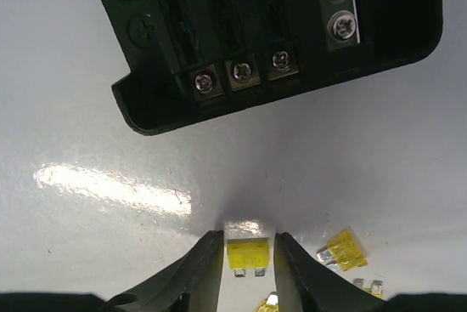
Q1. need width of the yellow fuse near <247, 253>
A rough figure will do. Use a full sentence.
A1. Measured across, the yellow fuse near <247, 253> comes to 18mm.

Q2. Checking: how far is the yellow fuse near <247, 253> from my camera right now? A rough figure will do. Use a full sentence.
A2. The camera sees the yellow fuse near <247, 253> at a depth of 145mm.

